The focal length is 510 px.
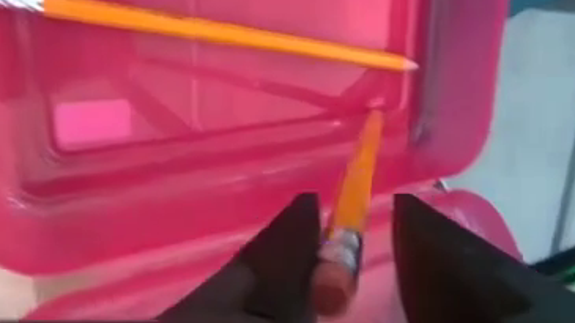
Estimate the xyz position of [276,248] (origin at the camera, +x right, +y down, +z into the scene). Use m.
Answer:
(-0.002, 0.013, 0.080)

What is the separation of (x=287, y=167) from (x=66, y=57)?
0.102 metres

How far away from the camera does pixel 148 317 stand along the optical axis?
0.608ft

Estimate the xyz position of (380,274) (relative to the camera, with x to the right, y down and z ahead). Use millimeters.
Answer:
(42, 51, 232)

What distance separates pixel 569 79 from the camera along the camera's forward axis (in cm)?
172.0

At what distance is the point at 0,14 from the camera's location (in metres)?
0.166

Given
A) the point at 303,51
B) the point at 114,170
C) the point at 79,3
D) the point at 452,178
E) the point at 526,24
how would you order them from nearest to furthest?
1. the point at 79,3
2. the point at 114,170
3. the point at 303,51
4. the point at 452,178
5. the point at 526,24

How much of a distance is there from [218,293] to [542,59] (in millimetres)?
1795

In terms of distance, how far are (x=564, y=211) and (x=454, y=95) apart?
6.654 ft

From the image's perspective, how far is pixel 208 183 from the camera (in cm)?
21.7

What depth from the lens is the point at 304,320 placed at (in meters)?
0.076

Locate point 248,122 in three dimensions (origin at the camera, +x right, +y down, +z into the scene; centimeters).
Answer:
(-1.7, -1.7, 22.2)

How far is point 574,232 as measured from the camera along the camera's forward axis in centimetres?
207.0

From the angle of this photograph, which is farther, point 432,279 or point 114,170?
point 114,170

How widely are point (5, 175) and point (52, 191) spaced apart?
0.053 ft

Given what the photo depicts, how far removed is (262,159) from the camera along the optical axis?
228 mm

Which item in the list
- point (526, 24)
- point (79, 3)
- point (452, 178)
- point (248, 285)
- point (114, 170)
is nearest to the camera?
point (248, 285)

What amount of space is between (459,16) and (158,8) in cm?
13.7

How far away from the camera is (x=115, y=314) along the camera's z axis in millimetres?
180

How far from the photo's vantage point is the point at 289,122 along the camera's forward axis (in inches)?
9.15

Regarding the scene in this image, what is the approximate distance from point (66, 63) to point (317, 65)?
0.105 metres

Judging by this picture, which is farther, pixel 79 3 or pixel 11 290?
pixel 11 290
